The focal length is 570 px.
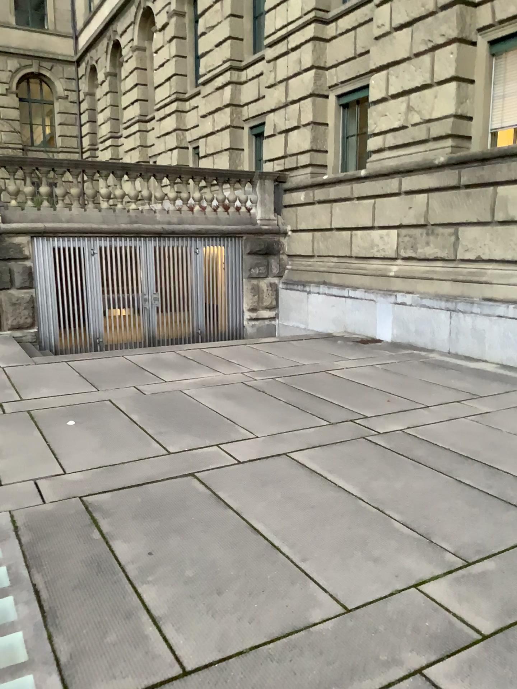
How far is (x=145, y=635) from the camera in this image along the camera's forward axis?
2.25 m

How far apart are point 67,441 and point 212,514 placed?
1648 mm

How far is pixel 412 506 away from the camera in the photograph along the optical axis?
3352 mm

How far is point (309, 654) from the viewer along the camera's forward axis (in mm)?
2150

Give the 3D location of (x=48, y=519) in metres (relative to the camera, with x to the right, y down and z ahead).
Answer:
(-1.15, 1.01, 3.15)

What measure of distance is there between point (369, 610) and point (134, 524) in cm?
135

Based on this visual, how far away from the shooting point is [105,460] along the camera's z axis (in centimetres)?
402

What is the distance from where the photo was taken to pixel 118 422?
4820mm

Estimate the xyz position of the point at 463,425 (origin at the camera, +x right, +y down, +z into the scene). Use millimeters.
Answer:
(1716, 737, 4766)

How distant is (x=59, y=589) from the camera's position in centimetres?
253

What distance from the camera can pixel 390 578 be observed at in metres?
2.63

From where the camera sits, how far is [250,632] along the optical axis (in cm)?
227

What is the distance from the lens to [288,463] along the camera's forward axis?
4.04m

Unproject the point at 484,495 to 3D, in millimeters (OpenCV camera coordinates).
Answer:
(1387, 967, 3488)

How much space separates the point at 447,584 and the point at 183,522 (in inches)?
55.0

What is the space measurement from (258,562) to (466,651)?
39.0 inches
